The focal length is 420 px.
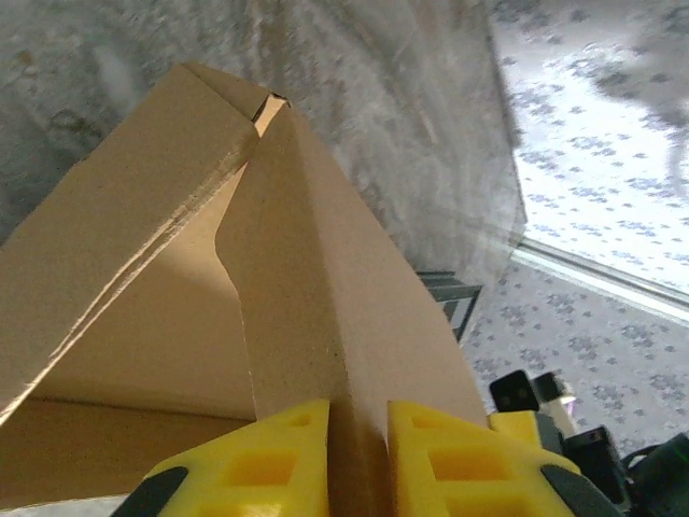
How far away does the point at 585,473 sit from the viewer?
0.307 meters

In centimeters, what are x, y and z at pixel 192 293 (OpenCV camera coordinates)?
(-8.2, 1.8, 21.9)

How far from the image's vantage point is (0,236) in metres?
0.163

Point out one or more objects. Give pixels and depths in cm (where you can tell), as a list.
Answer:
- board (452, 307)
- patterned wall (603, 140): 44.9 cm

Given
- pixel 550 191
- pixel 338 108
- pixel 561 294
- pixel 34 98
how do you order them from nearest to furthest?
pixel 34 98 < pixel 338 108 < pixel 550 191 < pixel 561 294

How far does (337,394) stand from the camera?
0.088m

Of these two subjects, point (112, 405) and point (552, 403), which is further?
point (552, 403)

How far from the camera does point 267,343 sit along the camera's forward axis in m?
0.111

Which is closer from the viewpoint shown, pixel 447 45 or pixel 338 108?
pixel 338 108

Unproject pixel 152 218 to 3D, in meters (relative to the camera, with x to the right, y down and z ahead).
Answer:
(-0.055, -0.011, 0.116)

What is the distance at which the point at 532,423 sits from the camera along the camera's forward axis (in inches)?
11.95

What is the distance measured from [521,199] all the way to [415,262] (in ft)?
1.011

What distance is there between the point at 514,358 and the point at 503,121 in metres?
0.472

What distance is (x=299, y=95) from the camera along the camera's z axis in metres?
0.250

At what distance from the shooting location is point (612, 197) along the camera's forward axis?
1.764 feet

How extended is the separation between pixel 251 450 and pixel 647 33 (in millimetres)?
397

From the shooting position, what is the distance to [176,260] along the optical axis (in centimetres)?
20.0

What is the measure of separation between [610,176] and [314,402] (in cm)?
53.7
